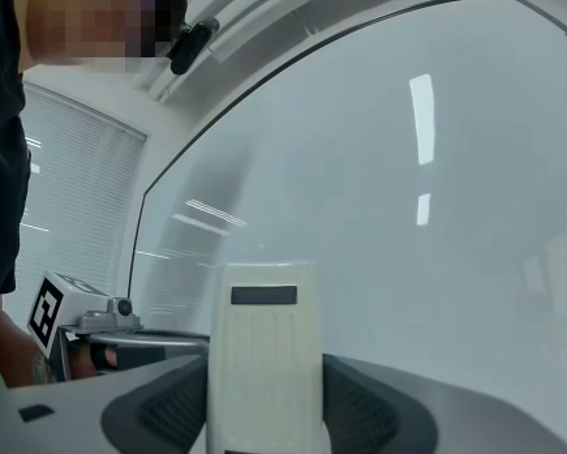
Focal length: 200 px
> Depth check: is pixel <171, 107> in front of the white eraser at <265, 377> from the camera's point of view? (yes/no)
No
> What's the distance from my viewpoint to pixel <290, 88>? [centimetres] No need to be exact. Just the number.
33
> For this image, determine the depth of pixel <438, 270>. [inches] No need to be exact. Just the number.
6
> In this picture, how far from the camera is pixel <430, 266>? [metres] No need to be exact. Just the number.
0.15
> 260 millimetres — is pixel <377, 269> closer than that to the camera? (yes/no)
Yes
